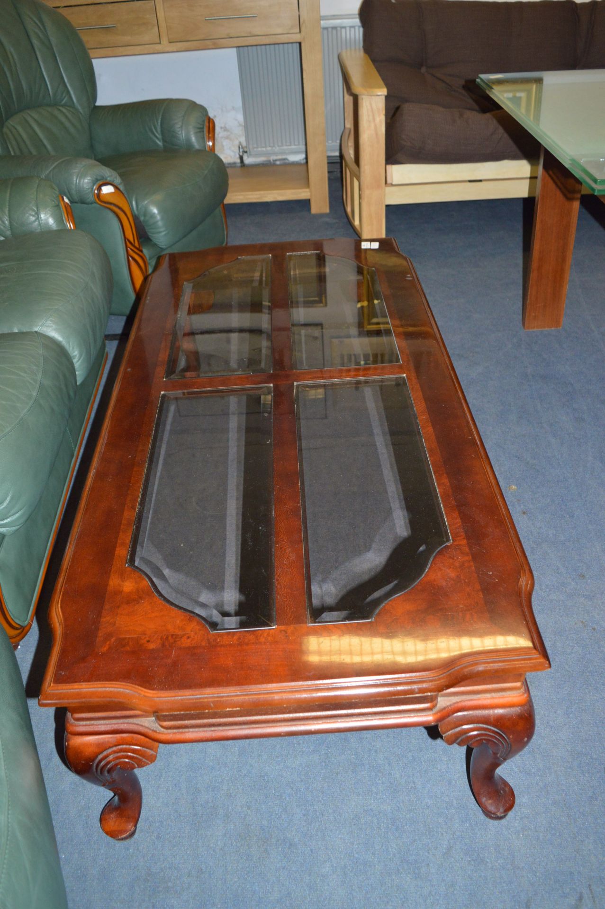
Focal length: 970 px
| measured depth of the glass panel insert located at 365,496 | 171 centimeters |
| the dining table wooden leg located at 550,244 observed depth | 253 centimeters |
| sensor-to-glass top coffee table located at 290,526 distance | 157 centimeters |
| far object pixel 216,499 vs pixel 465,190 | pixel 465,190 |
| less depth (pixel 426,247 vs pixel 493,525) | pixel 493,525 |
